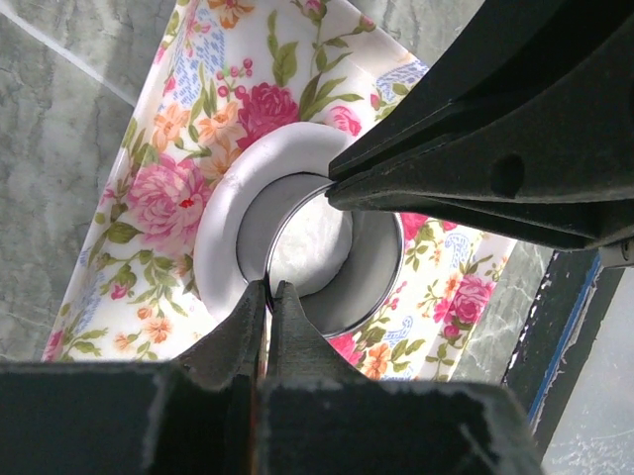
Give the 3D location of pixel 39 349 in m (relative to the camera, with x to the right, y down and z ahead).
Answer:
(-0.096, 0.039, 0.141)

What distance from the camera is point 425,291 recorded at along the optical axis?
9.50 inches

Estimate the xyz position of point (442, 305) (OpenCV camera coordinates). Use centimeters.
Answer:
(7.3, 3.9, 25.3)

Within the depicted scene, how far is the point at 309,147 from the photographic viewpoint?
156 mm

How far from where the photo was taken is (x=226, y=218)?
0.14 m

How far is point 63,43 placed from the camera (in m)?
0.12

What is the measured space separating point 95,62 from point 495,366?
31.2 centimetres

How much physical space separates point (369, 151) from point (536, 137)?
0.06 metres

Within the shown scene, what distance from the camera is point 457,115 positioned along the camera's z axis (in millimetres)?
97

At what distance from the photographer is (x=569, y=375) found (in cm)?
38.4

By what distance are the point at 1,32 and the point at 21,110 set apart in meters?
0.02

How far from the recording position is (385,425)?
3.2cm

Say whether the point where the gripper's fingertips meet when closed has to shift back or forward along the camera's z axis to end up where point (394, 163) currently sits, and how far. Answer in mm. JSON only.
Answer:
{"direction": "back", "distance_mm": 31}

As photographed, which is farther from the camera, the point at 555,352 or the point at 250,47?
the point at 555,352

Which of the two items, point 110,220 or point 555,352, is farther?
point 555,352

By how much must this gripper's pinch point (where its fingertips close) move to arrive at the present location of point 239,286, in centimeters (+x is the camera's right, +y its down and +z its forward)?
(-1.4, 0.0, 0.9)

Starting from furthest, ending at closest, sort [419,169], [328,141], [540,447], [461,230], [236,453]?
[540,447], [461,230], [328,141], [419,169], [236,453]

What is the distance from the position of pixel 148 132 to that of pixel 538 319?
31.0 centimetres

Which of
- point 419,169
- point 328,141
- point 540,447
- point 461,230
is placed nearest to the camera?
point 419,169

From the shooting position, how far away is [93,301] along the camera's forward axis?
14.4 cm

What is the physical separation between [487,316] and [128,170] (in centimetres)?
24.7

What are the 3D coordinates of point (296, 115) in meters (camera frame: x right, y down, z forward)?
(-0.008, -0.047, 0.165)

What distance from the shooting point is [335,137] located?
16.0 cm

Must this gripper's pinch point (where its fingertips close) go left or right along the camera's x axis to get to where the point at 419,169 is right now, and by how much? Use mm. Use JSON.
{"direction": "right", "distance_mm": 40}

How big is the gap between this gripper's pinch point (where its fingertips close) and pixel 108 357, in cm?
6.8

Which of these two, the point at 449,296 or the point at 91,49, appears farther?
the point at 449,296

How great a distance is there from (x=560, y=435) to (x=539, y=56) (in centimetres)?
45.0
